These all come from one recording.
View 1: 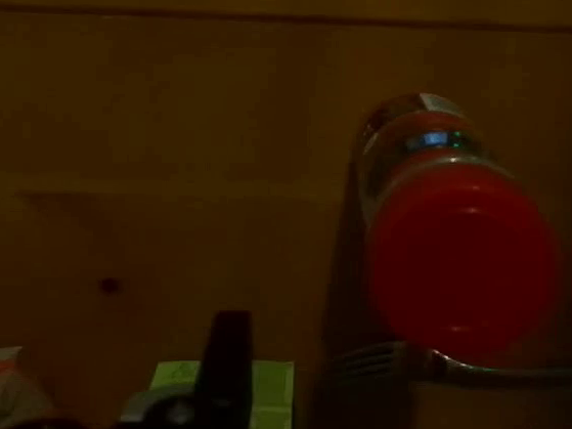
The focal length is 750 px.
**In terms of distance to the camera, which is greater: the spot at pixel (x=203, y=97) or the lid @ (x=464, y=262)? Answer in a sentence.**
Of the spot at pixel (x=203, y=97) and the lid @ (x=464, y=262), the one farther from the camera is the spot at pixel (x=203, y=97).

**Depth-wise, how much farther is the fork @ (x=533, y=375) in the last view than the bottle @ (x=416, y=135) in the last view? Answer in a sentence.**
Relative to the bottle @ (x=416, y=135) in the last view, the fork @ (x=533, y=375) in the last view is further back by 12.1 cm.

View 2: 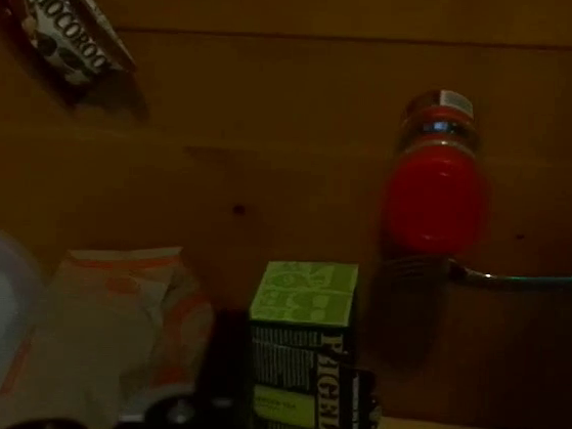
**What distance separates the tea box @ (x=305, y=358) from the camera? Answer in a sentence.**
The distance between the camera and the tea box @ (x=305, y=358) comes out to 49.9 cm.

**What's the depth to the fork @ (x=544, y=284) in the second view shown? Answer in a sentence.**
The fork @ (x=544, y=284) in the second view shown is at a depth of 53.7 cm.

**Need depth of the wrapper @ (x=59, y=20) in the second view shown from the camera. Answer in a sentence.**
The distance between the lens and the wrapper @ (x=59, y=20) in the second view shown is 48.1 cm.

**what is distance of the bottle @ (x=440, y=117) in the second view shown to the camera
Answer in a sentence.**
The distance between the camera and the bottle @ (x=440, y=117) in the second view shown comes out to 42.3 cm.

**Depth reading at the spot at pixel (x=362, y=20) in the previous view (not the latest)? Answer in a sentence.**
The spot at pixel (x=362, y=20) in the previous view (not the latest) sits 31.9 cm from the camera.

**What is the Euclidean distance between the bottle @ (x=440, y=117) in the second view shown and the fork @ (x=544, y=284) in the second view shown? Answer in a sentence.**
The bottle @ (x=440, y=117) in the second view shown and the fork @ (x=544, y=284) in the second view shown are 18.5 cm apart.

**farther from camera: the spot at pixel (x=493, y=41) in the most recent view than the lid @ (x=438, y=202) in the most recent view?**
yes

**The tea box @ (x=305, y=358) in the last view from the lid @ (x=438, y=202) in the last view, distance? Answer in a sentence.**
Measured point to point, the tea box @ (x=305, y=358) in the last view and the lid @ (x=438, y=202) in the last view are 17.5 cm apart.

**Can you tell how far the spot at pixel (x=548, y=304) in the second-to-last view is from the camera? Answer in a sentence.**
The distance from the camera to the spot at pixel (x=548, y=304) in the second-to-last view is 20.5 cm.

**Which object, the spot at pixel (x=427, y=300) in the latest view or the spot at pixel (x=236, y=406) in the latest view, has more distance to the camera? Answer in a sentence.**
Seen from the camera, of the spot at pixel (x=427, y=300) in the latest view and the spot at pixel (x=236, y=406) in the latest view the further one is the spot at pixel (x=427, y=300) in the latest view.

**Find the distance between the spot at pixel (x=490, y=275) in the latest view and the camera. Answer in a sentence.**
The depth of the spot at pixel (x=490, y=275) in the latest view is 54.4 cm.

